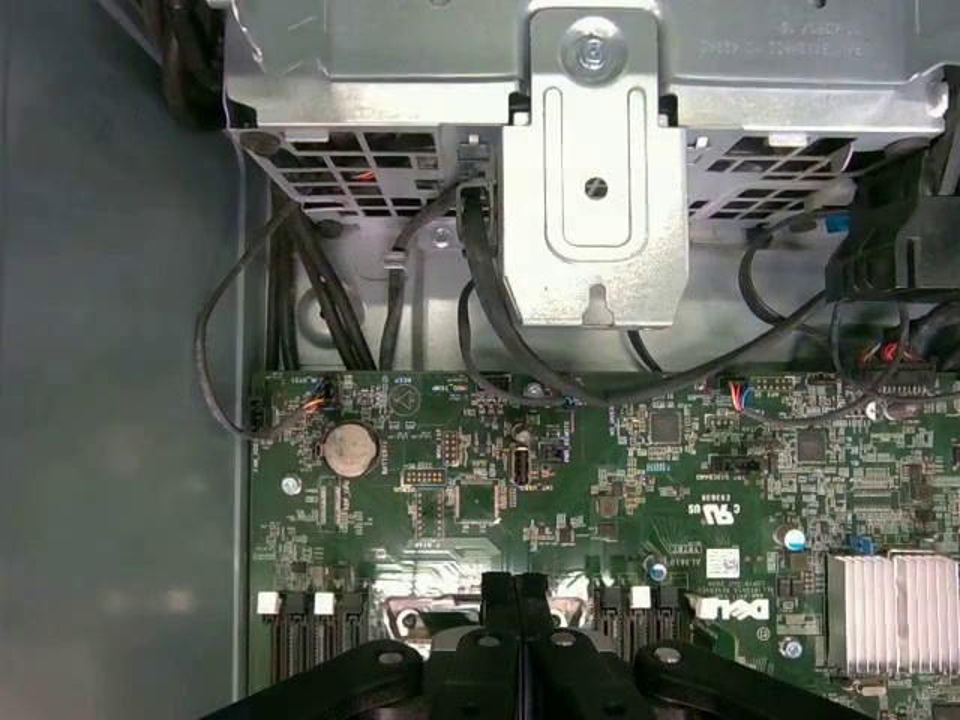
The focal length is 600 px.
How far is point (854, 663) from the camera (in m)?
0.221
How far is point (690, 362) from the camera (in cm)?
24.7
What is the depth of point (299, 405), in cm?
23.3
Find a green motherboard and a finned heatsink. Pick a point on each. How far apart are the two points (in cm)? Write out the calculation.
Green motherboard: pixel (678, 518), depth: about 23.2 cm
Finned heatsink: pixel (894, 606), depth: about 22.2 cm
Offset across the image: about 8.5 cm
Depth offset = 23.2 - 22.2 = 1.0 cm
Distance = sqrt(offset across the image^2 + depth offset^2) = sqrt(8.5^2 + 1.0^2) = 8.6 cm
